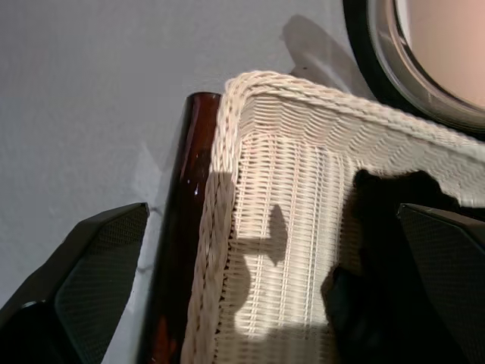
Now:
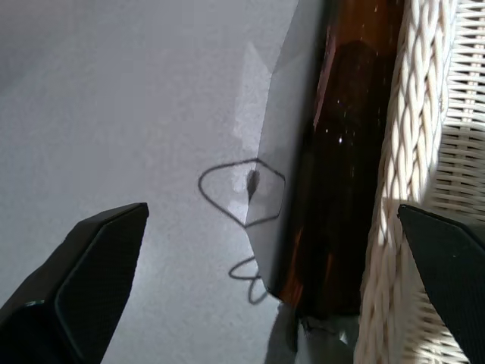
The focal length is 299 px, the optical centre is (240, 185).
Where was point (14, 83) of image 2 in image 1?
out of view
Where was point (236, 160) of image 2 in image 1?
hidden
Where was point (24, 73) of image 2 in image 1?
out of view
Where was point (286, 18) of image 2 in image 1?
[175, 126]
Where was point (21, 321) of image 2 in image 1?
on the gripper
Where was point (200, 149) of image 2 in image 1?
hidden
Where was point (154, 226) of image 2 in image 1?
hidden
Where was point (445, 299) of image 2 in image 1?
on the gripper
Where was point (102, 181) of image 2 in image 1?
out of view
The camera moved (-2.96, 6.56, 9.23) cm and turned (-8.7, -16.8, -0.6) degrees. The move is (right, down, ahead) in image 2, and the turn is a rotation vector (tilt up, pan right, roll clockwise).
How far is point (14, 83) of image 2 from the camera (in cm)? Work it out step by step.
In image 1: out of view, so can't triangulate
Depth by eye ≈ 56.8 cm
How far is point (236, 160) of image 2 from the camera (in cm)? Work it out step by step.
In image 1: hidden, so can't triangulate
Depth by eye ≈ 50.4 cm
